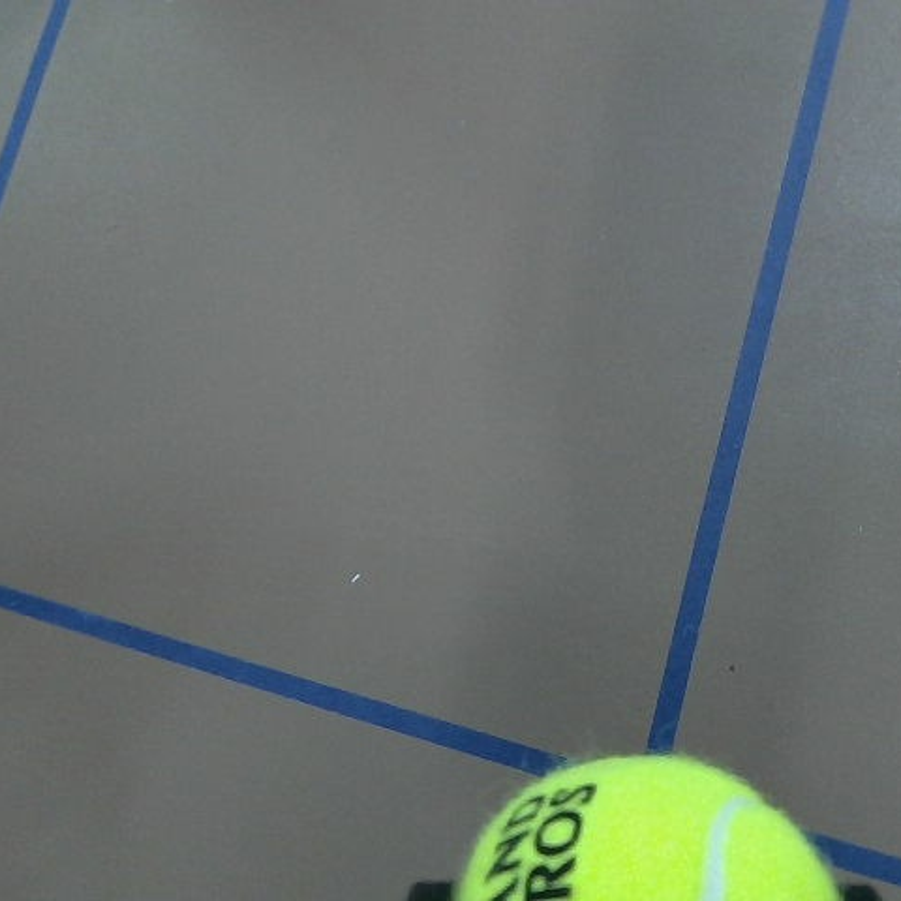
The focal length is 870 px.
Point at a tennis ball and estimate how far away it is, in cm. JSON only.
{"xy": [614, 826], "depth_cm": 13.2}
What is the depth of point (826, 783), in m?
0.34
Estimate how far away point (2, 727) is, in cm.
40.3
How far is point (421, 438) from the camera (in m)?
0.39
